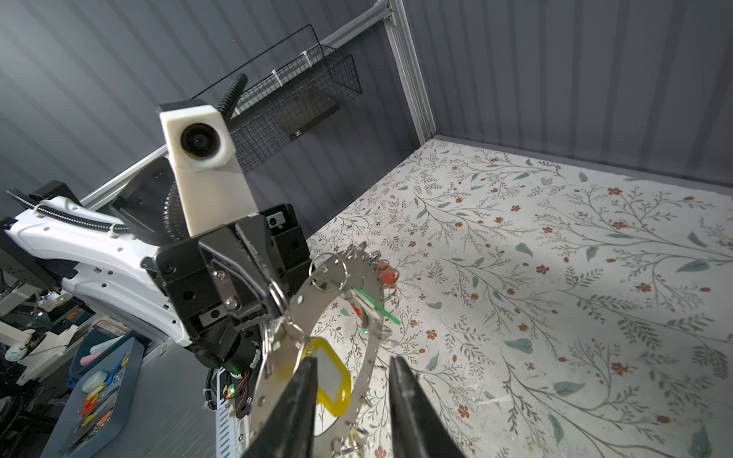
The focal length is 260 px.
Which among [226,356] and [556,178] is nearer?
[226,356]

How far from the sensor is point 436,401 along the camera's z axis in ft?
1.160

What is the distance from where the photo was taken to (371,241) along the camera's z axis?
640 mm

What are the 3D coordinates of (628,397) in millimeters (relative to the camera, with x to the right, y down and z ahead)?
(299, 177, 278)

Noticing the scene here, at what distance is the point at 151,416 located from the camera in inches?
22.38

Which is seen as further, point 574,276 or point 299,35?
point 299,35

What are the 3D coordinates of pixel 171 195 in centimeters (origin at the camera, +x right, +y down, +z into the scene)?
(-15.7, -2.2, 22.3)

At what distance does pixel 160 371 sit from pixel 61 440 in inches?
9.25

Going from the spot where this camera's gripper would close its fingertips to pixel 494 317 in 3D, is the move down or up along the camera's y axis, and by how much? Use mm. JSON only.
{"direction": "down", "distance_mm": 85}

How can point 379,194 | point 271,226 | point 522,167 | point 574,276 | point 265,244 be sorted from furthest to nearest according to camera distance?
point 379,194 → point 522,167 → point 574,276 → point 271,226 → point 265,244

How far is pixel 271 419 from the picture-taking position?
2.56 inches

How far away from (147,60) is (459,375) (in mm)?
798

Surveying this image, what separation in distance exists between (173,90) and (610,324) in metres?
0.864

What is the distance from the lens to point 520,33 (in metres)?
0.499

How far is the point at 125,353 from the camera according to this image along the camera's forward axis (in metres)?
0.749

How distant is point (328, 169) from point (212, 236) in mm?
664

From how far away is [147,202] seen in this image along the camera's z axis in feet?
0.719

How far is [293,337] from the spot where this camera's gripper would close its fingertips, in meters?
0.040

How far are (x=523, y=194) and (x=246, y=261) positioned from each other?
1.852 feet

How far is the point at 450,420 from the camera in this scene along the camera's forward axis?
13.11 inches

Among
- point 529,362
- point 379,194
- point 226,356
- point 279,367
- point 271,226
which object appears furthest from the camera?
point 379,194

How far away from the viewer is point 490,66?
1.941ft

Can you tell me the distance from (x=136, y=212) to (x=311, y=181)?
1.953 ft

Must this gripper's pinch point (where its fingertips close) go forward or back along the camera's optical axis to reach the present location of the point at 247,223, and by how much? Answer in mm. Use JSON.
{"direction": "forward", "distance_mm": 84}

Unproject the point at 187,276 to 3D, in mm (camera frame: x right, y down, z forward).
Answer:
(-111, 33, 171)

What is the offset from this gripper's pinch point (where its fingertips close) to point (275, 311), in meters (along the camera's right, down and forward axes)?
(-0.037, -0.010, 0.030)

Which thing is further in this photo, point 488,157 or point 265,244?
point 488,157
